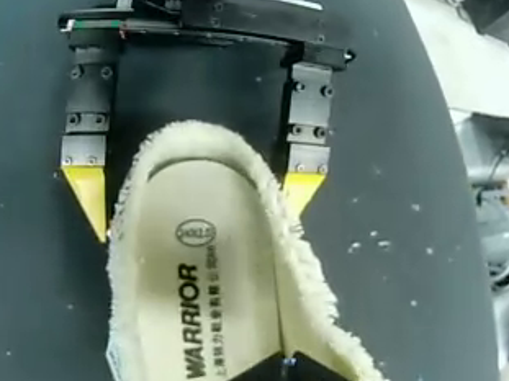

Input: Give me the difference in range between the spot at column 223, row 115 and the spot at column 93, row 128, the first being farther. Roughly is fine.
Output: 7 cm
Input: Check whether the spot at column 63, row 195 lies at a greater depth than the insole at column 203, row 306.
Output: yes
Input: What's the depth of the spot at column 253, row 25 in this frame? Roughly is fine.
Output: 13 cm
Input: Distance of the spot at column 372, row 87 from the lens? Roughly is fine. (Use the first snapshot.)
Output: 24 cm
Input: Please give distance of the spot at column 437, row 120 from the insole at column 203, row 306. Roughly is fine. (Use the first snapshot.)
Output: 24 cm
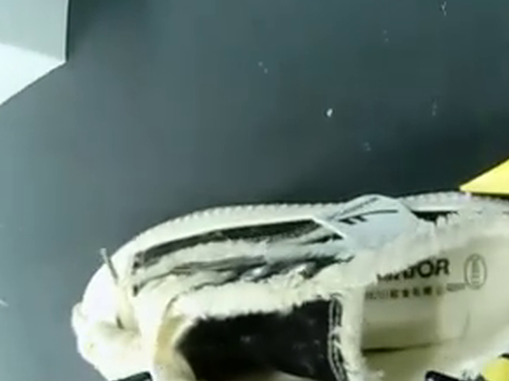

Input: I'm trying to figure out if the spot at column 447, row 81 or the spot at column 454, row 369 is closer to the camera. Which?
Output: the spot at column 454, row 369
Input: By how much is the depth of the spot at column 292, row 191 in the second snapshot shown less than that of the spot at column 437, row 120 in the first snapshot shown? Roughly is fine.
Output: 6 cm
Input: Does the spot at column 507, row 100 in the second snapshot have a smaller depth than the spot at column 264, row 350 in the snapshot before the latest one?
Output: no
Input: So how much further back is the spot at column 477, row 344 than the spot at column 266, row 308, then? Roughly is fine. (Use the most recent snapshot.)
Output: 3 cm
